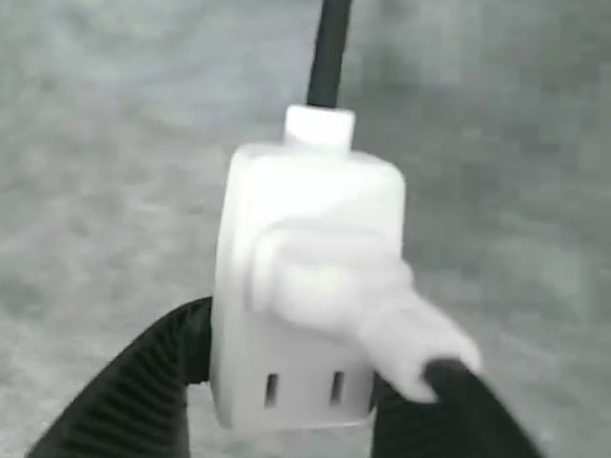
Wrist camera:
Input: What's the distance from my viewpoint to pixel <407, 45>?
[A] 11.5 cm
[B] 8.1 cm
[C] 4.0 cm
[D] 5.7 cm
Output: A
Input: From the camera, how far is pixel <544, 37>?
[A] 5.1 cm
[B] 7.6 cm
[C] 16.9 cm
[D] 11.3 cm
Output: D
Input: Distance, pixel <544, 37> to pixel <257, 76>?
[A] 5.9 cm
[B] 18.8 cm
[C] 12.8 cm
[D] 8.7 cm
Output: A
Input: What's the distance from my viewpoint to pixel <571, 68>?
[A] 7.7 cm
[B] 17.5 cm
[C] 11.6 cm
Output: C
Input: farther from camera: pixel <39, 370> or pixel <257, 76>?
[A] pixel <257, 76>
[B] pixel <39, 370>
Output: B
